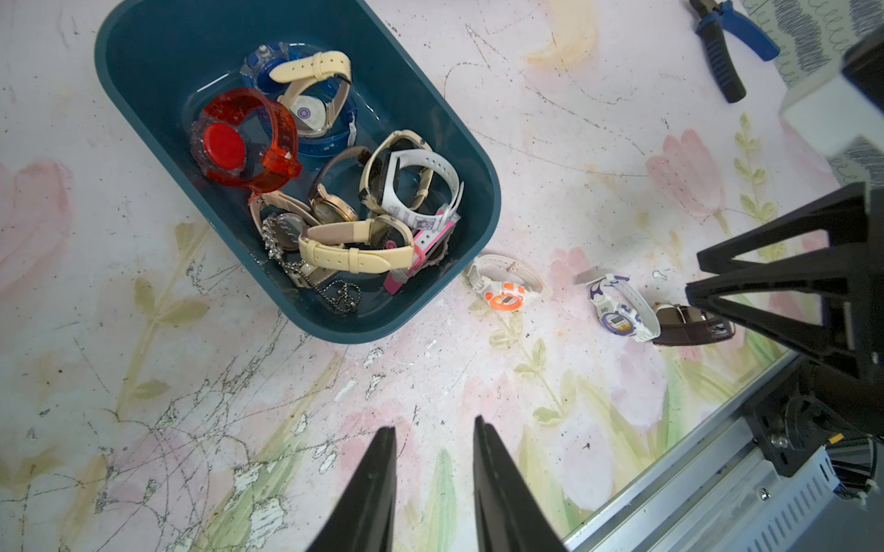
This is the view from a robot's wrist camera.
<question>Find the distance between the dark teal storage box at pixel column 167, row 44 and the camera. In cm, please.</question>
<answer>20.7cm</answer>
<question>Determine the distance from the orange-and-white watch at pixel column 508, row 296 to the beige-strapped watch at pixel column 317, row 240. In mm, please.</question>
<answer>148mm</answer>
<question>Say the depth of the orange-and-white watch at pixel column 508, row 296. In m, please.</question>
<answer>0.249m</answer>
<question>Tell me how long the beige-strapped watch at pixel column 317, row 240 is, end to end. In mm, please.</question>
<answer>71mm</answer>
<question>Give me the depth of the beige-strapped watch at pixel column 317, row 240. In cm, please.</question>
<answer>21.0cm</answer>
